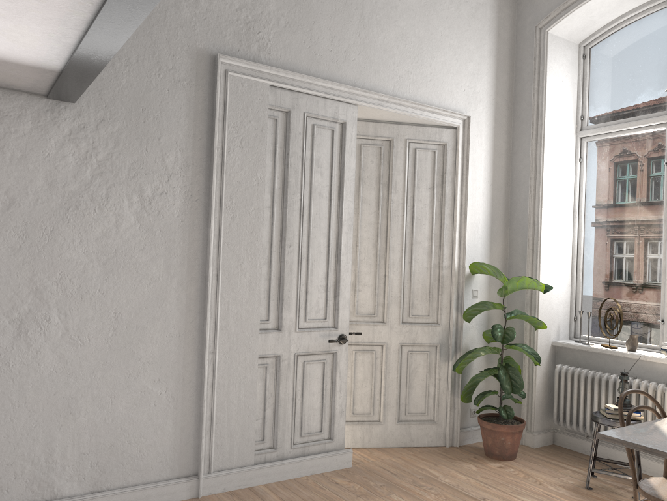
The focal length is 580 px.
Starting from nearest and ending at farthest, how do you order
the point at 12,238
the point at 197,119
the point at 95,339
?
the point at 12,238, the point at 95,339, the point at 197,119

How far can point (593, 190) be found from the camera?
5.33m

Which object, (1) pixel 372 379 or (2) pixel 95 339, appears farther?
(1) pixel 372 379

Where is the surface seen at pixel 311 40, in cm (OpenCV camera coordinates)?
(-16, -159, 427)

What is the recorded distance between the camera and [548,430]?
5250 millimetres

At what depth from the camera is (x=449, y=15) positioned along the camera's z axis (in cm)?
504

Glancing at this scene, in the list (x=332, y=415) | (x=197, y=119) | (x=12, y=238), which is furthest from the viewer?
(x=332, y=415)

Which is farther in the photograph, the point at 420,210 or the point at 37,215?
the point at 420,210

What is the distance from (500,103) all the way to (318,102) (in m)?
2.01

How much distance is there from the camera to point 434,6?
494cm

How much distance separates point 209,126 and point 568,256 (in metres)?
3.52

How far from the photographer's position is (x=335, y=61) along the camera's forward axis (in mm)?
4389

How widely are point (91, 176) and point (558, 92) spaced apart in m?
4.10

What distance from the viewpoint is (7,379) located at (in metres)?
3.22

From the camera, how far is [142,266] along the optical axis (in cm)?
362

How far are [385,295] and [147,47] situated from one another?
269 centimetres

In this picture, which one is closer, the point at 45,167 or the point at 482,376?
the point at 45,167

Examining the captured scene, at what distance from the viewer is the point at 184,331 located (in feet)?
12.4

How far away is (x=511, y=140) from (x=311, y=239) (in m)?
2.41

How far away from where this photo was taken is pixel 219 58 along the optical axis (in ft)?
12.6

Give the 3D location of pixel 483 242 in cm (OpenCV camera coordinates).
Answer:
(138, -12, 530)

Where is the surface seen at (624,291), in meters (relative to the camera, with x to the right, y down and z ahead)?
(2.55, 0.31, 5.05)

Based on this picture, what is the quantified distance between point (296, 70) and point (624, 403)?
343cm
